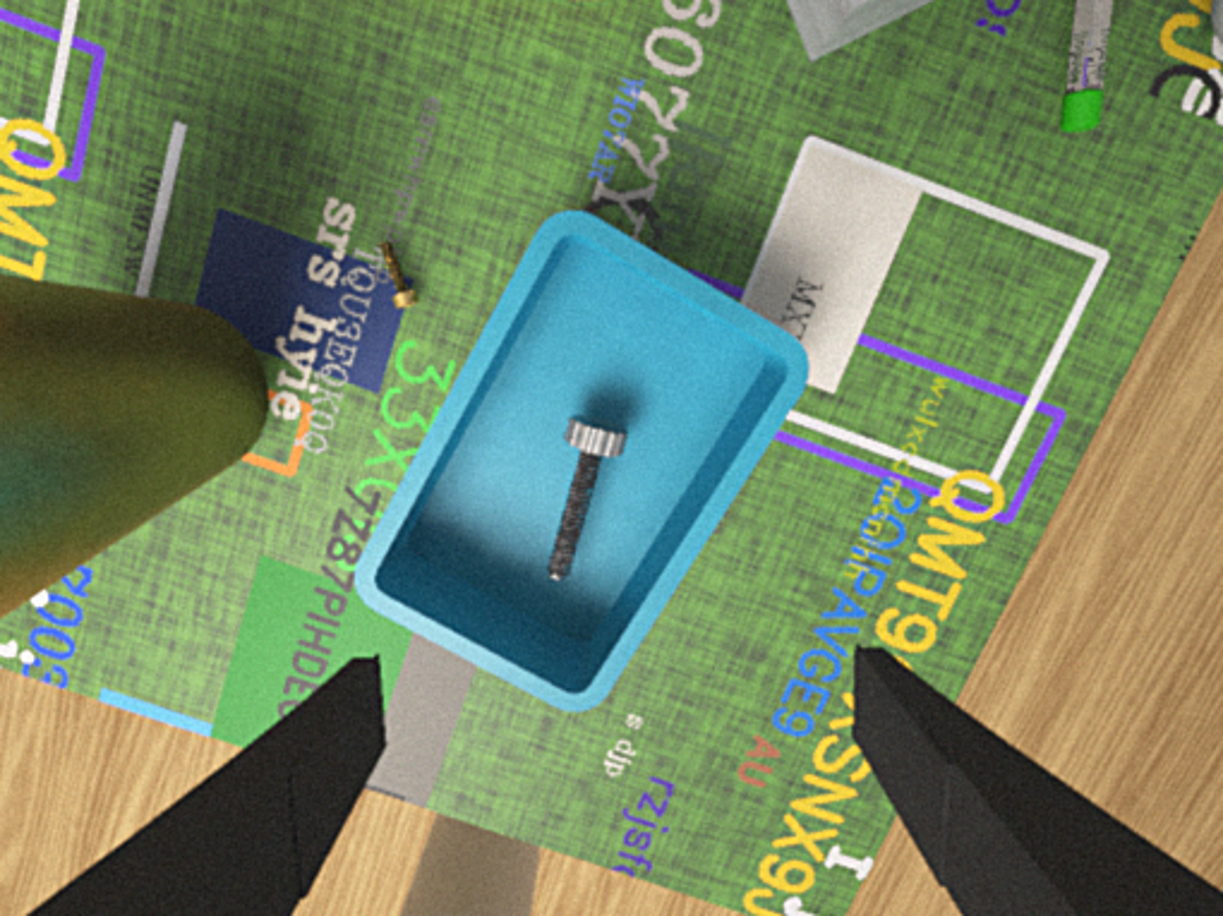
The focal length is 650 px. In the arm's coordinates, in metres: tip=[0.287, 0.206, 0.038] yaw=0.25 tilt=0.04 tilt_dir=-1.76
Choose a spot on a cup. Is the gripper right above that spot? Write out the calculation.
Cup: pixel (22, 440)
Where the gripper would land: (619, 492)
Offset right in the image ≈ -0.104 m
Offset up in the image ≈ 0.042 m
Image right, in the arm's axes = (cos(yaw), sin(yaw)) = (cos(0.25), sin(0.25)) = (0.969, 0.247)
Image up, in the arm's axes = (-sin(yaw), cos(yaw)) = (-0.247, 0.969)
Move = offset right · image right + offset up · image up = -0.104 · (0.969, 0.247) + 0.042 · (-0.247, 0.969) = (-0.111, 0.015) m
New position = tip + move = (0.287, 0.206) + (-0.111, 0.015) = (0.176, 0.221) m
Distance to move = √((-0.111)² + 0.015²) = 0.112 m
Lined up (within 0.02 m)? 0.112 ≥ 0.02, so no
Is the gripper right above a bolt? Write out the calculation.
Bolt: pixel (593, 447)
Where the gripper would land: (619, 492)
Offset right in the image ≈ -0.007 m
Offset up in the image ≈ 0.020 m
Image right, in the arm's axes = (cos(yaw), sin(yaw)) = (cos(0.25), sin(0.25)) = (0.969, 0.247)
Image up, in the arm's axes = (-sin(yaw), cos(yaw)) = (-0.247, 0.969)
Move = offset right · image right + offset up · image up = -0.007 · (0.969, 0.247) + 0.020 · (-0.247, 0.969) = (-0.012, 0.018) m
New position = tip + move = (0.287, 0.206) + (-0.012, 0.018) = (0.275, 0.224) m
Distance to move = √((-0.012)² + 0.018²) = 0.022 m
Lined up (within 0.02 m)? 0.022 ≥ 0.02, so no
